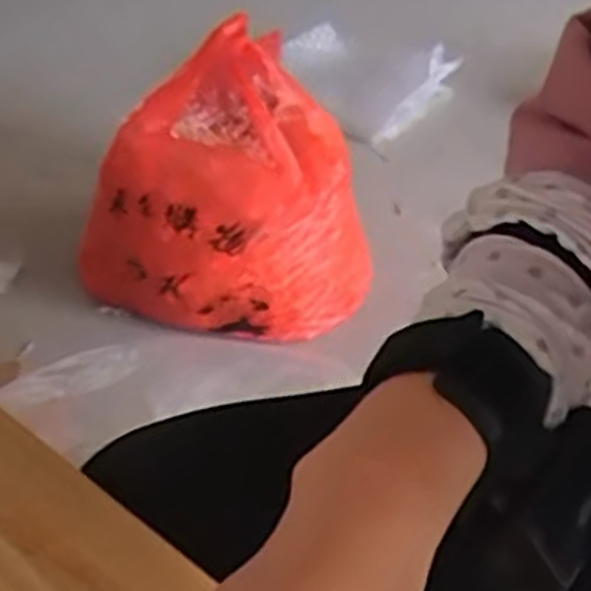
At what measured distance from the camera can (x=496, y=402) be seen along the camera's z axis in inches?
11.35

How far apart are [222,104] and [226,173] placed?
0.291m

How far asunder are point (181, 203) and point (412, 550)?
887mm

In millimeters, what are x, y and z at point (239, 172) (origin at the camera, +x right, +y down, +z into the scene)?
(-71, -157, 1106)

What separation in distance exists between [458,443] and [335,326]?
3.233ft

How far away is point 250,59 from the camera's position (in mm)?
1272

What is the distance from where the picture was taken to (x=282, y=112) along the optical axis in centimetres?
117.9

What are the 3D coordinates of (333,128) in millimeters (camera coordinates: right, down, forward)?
(56, -244, 1268)

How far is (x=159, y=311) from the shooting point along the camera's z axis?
1.228 meters

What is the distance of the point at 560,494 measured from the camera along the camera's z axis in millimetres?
296

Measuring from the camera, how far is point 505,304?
30.1cm

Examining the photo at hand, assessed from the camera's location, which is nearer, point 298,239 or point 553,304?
point 553,304

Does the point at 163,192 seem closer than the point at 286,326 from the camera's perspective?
Yes

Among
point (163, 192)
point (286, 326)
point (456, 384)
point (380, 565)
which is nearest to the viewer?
point (380, 565)

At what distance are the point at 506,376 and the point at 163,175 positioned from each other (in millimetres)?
861

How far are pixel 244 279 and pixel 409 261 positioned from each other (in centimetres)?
34.5

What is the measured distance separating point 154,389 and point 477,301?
53.4 centimetres

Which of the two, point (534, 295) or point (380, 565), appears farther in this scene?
point (534, 295)

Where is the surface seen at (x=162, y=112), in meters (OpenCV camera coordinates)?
(-0.175, -0.241, 1.138)

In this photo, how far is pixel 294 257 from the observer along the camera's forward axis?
1.161 meters

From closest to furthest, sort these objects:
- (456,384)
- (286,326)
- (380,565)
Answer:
(380,565)
(456,384)
(286,326)

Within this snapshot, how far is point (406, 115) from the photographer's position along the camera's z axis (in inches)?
68.29

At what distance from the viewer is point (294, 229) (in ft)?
3.737
